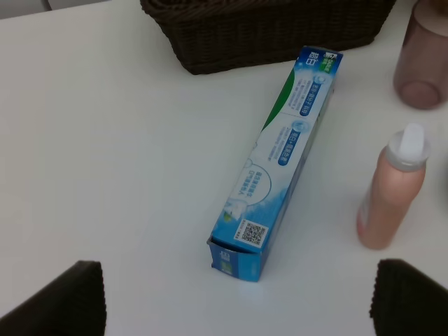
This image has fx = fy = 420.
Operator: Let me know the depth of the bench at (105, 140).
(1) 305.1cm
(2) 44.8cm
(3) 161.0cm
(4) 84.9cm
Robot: 2
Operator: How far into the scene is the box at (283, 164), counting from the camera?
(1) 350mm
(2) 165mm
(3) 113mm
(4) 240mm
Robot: 1
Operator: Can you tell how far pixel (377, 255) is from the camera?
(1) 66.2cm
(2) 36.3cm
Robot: 2
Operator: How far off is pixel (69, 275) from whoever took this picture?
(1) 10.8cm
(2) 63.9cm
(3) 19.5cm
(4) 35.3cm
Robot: 1
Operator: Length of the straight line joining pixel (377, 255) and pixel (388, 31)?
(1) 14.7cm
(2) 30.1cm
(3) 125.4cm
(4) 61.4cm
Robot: 2
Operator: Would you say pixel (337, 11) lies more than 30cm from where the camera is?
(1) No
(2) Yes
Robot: 2
